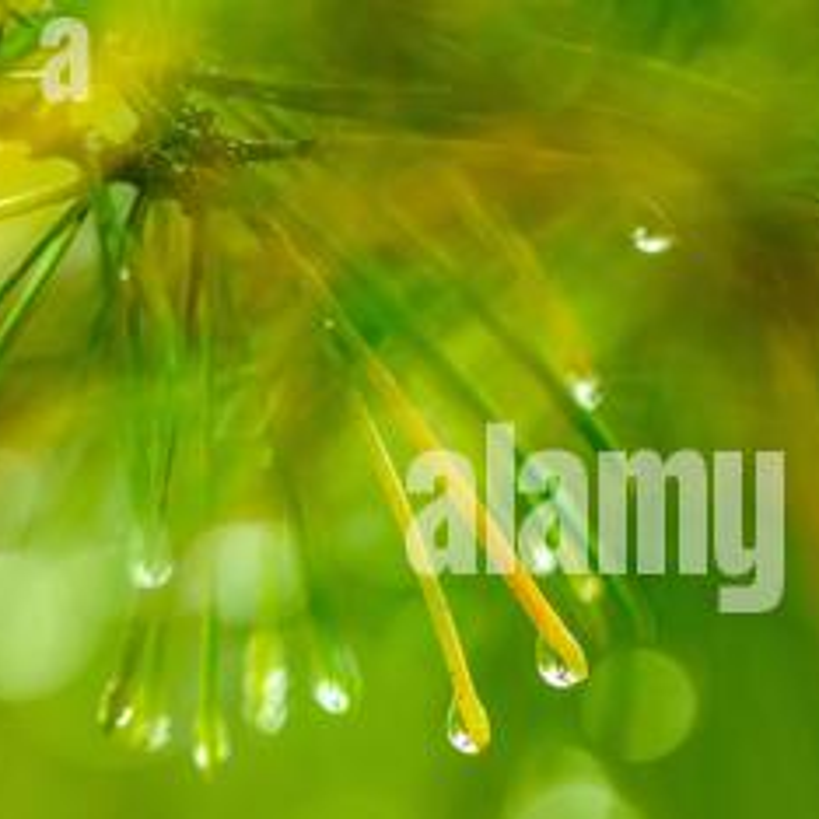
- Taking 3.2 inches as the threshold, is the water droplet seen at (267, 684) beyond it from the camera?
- Yes
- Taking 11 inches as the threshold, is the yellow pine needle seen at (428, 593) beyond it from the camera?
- No
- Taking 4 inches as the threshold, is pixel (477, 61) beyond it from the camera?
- Yes
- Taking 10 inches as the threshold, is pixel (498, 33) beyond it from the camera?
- No
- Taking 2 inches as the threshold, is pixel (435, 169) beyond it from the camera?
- Yes
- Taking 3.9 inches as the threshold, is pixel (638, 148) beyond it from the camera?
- Yes
